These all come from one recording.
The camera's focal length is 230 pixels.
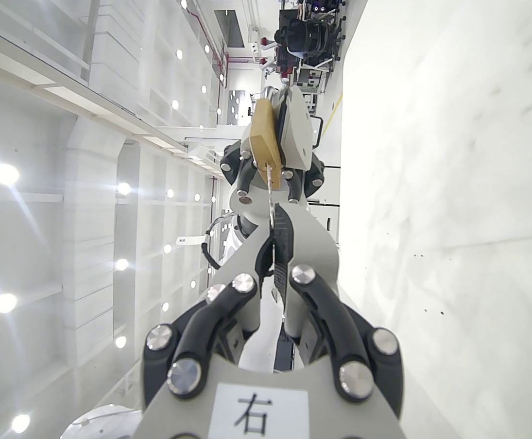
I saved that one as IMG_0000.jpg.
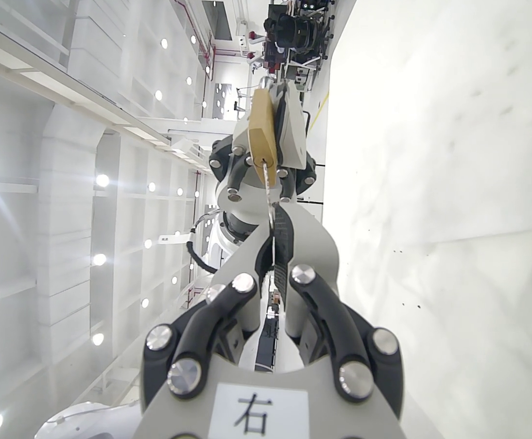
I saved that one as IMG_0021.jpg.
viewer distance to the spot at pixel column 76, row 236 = 3.3 m
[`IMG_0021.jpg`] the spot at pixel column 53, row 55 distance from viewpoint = 2.8 m
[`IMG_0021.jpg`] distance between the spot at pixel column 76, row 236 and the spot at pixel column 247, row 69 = 5.4 m
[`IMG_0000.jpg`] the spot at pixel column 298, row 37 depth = 3.5 m
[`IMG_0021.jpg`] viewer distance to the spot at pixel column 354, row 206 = 0.4 m
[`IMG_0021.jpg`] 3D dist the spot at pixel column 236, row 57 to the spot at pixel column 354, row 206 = 6.9 m
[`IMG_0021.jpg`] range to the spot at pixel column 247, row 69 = 5.8 m
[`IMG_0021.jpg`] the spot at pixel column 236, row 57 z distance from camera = 5.8 m
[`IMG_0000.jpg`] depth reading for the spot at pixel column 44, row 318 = 2.8 m
